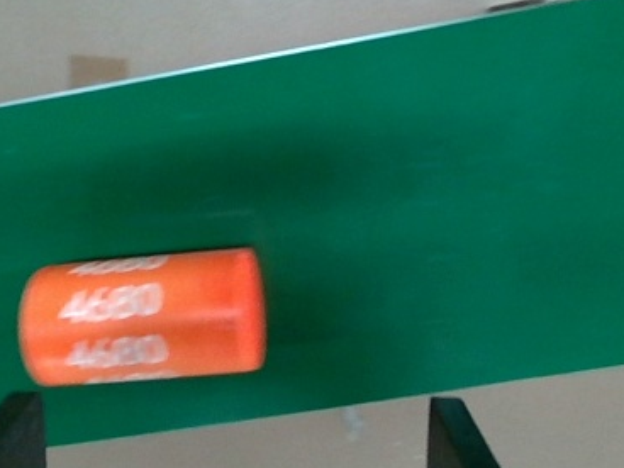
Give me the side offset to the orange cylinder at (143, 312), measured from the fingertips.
left by 3.7 cm
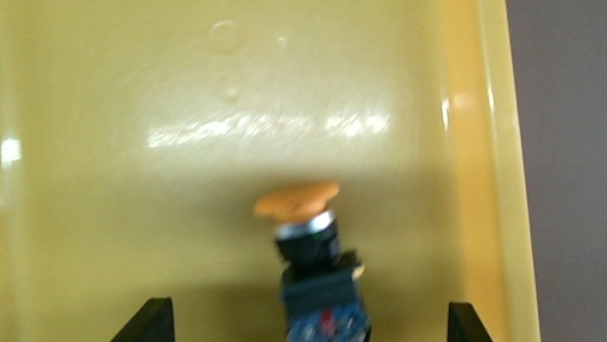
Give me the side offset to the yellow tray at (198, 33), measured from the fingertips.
left by 6.1 cm
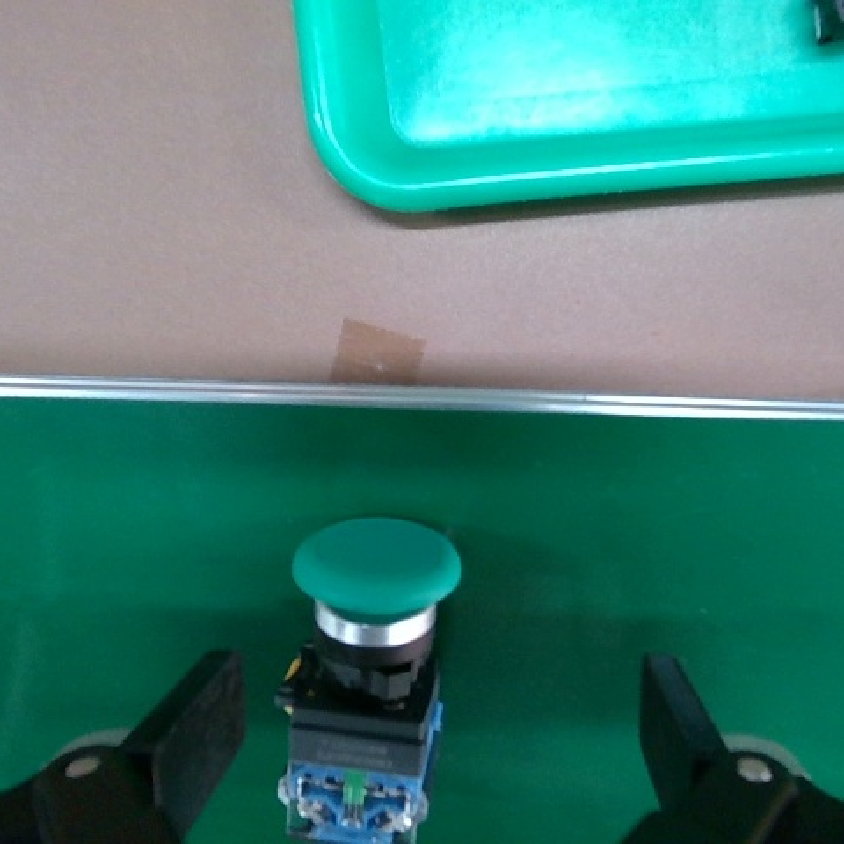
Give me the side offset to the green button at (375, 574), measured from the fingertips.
left by 1.6 cm
